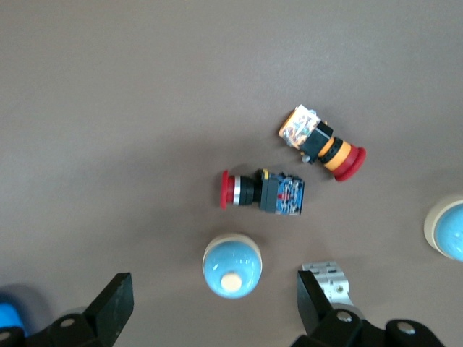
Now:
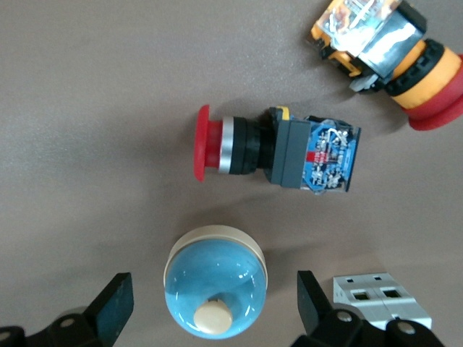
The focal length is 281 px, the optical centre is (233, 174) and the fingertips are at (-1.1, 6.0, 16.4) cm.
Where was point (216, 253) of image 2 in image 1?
[233, 248]
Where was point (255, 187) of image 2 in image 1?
[253, 211]
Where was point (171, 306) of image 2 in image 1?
[206, 275]
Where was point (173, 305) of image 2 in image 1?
[208, 275]
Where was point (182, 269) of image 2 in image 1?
[213, 257]
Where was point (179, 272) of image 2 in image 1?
[211, 258]
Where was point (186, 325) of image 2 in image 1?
[214, 286]
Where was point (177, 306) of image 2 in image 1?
[210, 276]
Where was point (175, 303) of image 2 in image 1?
[209, 274]
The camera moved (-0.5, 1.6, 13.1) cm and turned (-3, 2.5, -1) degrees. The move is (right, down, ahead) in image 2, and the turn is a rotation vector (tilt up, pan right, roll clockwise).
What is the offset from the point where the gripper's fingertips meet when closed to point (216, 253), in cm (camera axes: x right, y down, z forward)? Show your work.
Same point in image 1: (233, 248)
Lens distortion: small
With the camera's turn undone = (233, 248) rotated by (3, -2.5, 1) degrees = (220, 232)
Disparity in y = 232 − 253 = -21 px
Pixels from centre = 232 − 174 = 58 px
Depth = (focal length × move down − pixels from centre × move ahead) ÷ disparity = (281 × 1.6 − 58 × 13.1) ÷ (-21) = (449.6 − 759.8) ÷ (-21) = -310.2 ÷ (-21) = 14.8 cm
Right of the camera = (x − centre x) × depth ÷ focal length = (216 − 233) × 14.8 ÷ 281 = -0.9 cm
Down from the camera = (y − centre y) × depth ÷ focal length = (253 − 174) × 14.8 ÷ 281 = 4.2 cm
From the fingertips = (right, down, depth) − fingertips = (-0.9, 4.2, 14.8) − (-1.1, 6.0, 16.4) = (0.2, -1.8, -1.6) cm
Would closing now pinch that exact spot? no
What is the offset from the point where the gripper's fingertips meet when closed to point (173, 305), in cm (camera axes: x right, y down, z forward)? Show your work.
Same point in image 1: (208, 275)
Lens distortion: small
With the camera's turn undone = (208, 275) rotated by (3, -2.5, 1) degrees = (195, 259)
Disparity in y = 259 − 305 = -46 px
Pixels from centre = 259 − 174 = 85 px
Depth = (focal length × move down − pixels from centre × move ahead) ÷ disparity = (281 × 1.6 − 85 × 13.1) ÷ (-46) = (449.6 − 1113.5) ÷ (-46) = -663.9 ÷ (-46) = 14.4 cm
Right of the camera = (x − centre x) × depth ÷ focal length = (173 − 233) × 14.4 ÷ 281 = -3.1 cm
Down from the camera = (y − centre y) × depth ÷ focal length = (305 − 174) × 14.4 ÷ 281 = 6.7 cm
From the fingertips = (right, down, depth) − fingertips = (-3.1, 6.7, 14.4) − (-1.1, 6.0, 16.4) = (-2.0, 0.7, -2.0) cm
Would closing now pinch that exact spot? yes
